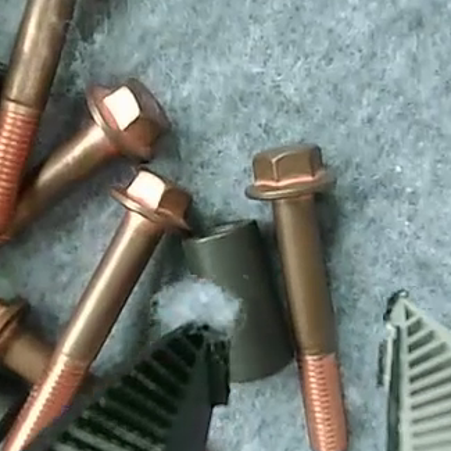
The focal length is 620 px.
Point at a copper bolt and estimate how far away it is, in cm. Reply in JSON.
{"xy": [296, 244], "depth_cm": 13.8}
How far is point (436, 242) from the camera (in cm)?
14.5
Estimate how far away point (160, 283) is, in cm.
15.4
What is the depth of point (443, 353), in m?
0.109
